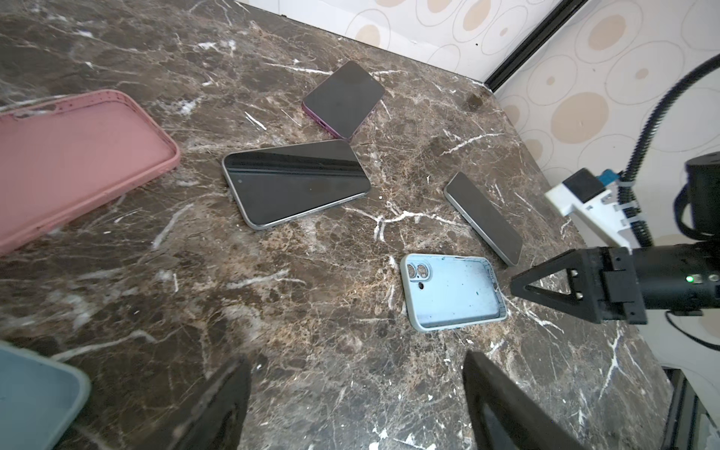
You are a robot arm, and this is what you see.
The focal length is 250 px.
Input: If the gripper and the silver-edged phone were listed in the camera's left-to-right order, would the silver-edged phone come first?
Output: No.
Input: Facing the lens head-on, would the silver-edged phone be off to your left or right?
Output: Left.
